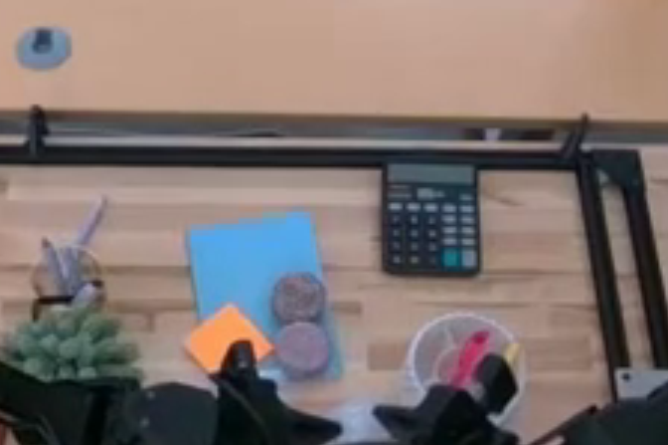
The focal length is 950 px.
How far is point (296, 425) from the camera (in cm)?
88.7
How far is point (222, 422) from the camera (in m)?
0.831
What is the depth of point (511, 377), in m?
0.838
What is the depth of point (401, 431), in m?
0.852
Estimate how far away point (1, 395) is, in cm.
76.0
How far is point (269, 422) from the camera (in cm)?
80.0
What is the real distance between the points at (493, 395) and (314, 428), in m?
0.169
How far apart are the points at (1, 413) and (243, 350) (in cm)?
23.3
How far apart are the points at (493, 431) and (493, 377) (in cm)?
5.8
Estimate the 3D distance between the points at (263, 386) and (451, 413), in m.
0.159
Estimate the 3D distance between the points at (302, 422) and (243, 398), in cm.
9.5
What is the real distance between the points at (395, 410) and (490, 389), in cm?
9.2
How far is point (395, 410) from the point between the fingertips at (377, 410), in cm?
2.5
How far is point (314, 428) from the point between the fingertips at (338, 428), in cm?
2.5
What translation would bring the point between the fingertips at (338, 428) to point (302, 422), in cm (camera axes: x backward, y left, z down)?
2.1, 3.5, -0.8
